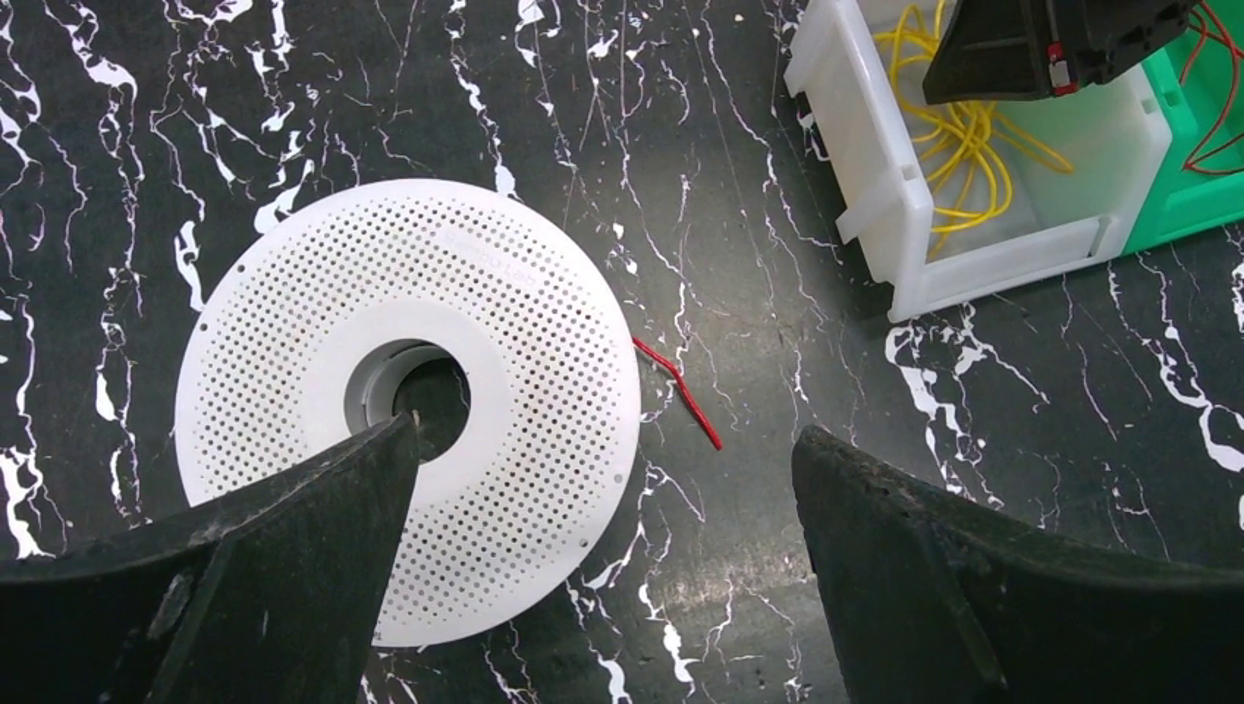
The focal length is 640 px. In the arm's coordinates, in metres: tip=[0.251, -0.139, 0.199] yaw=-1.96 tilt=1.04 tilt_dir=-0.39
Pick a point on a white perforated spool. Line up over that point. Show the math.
White perforated spool: pixel (412, 260)
Spot straight below the gripper: (602, 446)
Offset right in the image: about -0.083 m
Offset up in the image: about 0.079 m
Image right, in the arm's axes = (cos(yaw), sin(yaw)) = (cos(-1.96), sin(-1.96)) = (-0.379, -0.925)
Image up, in the arm's axes = (-sin(yaw), cos(yaw)) = (0.925, -0.379)
Move = offset right * image right + offset up * image up = -0.083 * (-0.379, -0.925) + 0.079 * (0.925, -0.379) = (0.105, 0.047) m
Goal = tip + move = (0.251, -0.139) + (0.105, 0.047) = (0.356, -0.092) m
Length of the move = sqrt(0.105^2 + 0.047^2) = 0.115 m
Lined up before moving (within 0.02 m)? 0.115 >= 0.02, so no
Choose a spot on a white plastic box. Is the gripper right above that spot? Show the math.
White plastic box: pixel (1064, 226)
Spot straight below the gripper: (602, 446)
Offset right in the image: about 0.222 m
Offset up in the image: about 0.106 m
Image right, in the arm's axes = (cos(yaw), sin(yaw)) = (cos(-1.96), sin(-1.96)) = (-0.379, -0.925)
Image up, in the arm's axes = (-sin(yaw), cos(yaw)) = (0.925, -0.379)
Move = offset right * image right + offset up * image up = 0.222 * (-0.379, -0.925) + 0.106 * (0.925, -0.379) = (0.014, -0.246) m
Goal = tip + move = (0.251, -0.139) + (0.014, -0.246) = (0.265, -0.385) m
Length of the move = sqrt(0.014^2 + (-0.246)^2) = 0.246 m
Lined up (within 0.02 m)? 0.246 >= 0.02, so no
